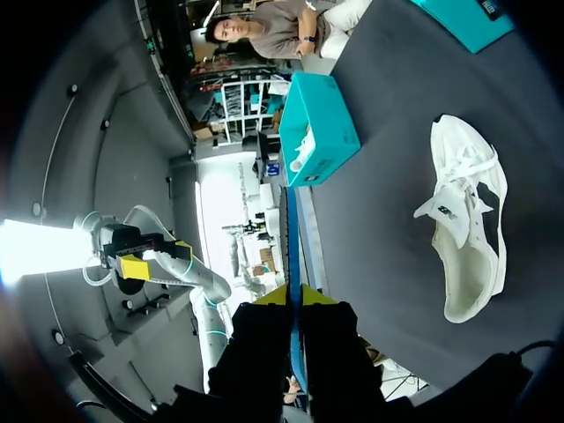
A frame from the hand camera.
In terms of distance to the camera, between the point at (137, 245) and the point at (219, 169) the larger belongs to the point at (219, 169).
In terms of distance to the camera, between the point at (212, 141) and the point at (372, 345) the larger belongs to the point at (212, 141).
In terms of distance to the camera, between the point at (202, 226) and the point at (320, 129) the larger belongs to the point at (202, 226).
